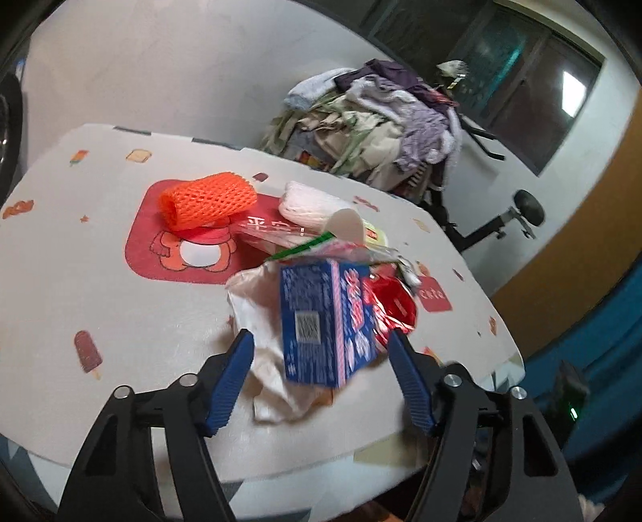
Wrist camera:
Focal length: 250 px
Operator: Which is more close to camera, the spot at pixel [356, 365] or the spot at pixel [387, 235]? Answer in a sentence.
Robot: That would be the spot at pixel [356, 365].
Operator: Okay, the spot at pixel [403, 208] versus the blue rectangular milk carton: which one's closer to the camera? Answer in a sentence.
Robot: The nearer one is the blue rectangular milk carton.
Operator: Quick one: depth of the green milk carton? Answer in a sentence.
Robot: I'd need a view that shows the green milk carton, and this one doesn't.
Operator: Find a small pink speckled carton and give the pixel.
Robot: I don't see any small pink speckled carton in this image.
